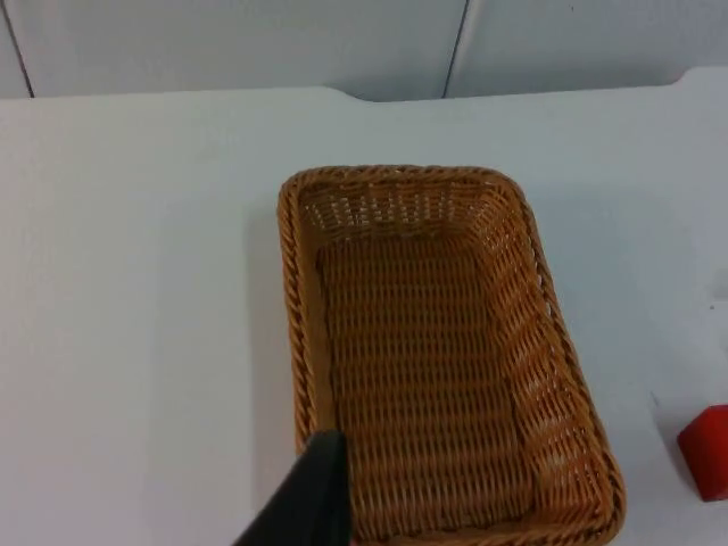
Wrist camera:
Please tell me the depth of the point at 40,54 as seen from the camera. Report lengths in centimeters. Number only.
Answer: 59.1
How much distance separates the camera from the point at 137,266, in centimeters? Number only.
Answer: 53.0
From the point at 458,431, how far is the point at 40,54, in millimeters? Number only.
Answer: 462
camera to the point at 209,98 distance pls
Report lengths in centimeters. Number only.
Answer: 65.5
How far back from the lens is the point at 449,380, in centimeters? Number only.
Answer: 48.6
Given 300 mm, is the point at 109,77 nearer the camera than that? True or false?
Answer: false
